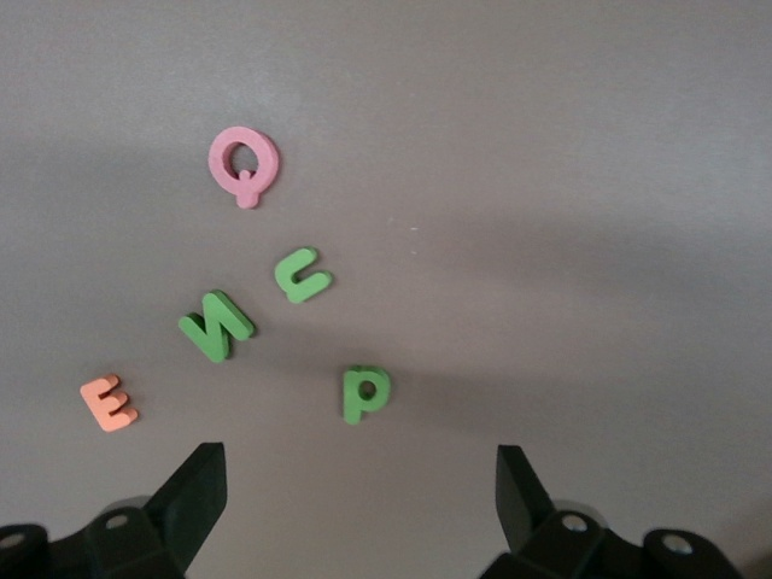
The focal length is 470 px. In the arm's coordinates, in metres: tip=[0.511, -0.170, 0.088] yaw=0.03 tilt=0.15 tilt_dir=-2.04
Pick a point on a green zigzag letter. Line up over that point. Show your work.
Green zigzag letter: pixel (221, 319)
Where the gripper would land: (383, 372)
Error right in the image ~ -0.086 m
Error up in the image ~ 0.031 m
Image right, in the arm's axes = (cos(yaw), sin(yaw)) = (cos(0.03), sin(0.03)) = (1.000, 0.030)
Image up, in the arm's axes = (-sin(yaw), cos(yaw)) = (-0.030, 1.000)
Move = error right * image right + error up * image up = -0.086 * (1.000, 0.030) + 0.031 * (-0.030, 1.000) = (-0.087, 0.028) m
Target = tip + move = (0.511, -0.170) + (-0.087, 0.028) = (0.424, -0.142) m
Distance to move = sqrt((-0.087)**2 + 0.028**2) = 0.091 m
Already lined up (within 0.02 m)? 0.091 >= 0.02, so no
